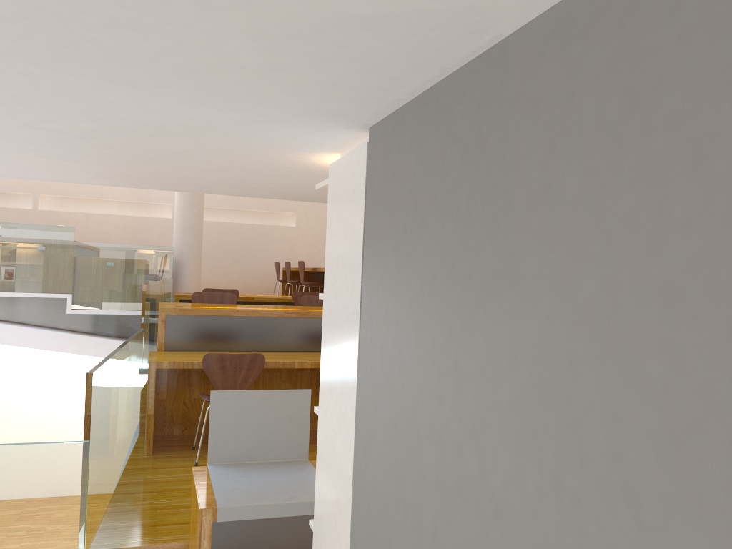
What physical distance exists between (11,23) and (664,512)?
102 centimetres

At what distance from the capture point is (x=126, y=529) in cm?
291

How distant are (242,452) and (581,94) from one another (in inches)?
98.7

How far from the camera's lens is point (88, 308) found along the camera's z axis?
7268mm

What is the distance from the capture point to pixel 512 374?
0.82 meters

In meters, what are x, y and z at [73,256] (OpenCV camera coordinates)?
(-3.32, -0.20, 7.20)

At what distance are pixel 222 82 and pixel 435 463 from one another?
0.76 meters

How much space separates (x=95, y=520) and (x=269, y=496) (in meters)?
0.93

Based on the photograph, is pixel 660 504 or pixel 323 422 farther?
pixel 323 422

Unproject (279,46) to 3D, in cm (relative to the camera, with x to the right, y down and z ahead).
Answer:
(-13, -34, 95)

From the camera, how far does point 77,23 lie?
89cm

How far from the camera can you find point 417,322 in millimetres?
1134

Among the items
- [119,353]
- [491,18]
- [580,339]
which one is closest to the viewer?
[580,339]

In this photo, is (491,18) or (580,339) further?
(491,18)

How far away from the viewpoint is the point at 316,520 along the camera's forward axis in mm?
1764

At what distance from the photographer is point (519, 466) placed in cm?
80

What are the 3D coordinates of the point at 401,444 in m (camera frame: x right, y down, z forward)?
(0.07, 0.32, 1.18)

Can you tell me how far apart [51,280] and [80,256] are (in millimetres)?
397

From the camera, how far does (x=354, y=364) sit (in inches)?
58.4

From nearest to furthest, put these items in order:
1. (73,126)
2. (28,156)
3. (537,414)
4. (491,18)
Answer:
(537,414) → (491,18) → (73,126) → (28,156)

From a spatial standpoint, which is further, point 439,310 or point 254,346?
point 254,346

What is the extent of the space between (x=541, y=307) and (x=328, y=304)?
1020 mm

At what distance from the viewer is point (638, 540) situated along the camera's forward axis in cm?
60
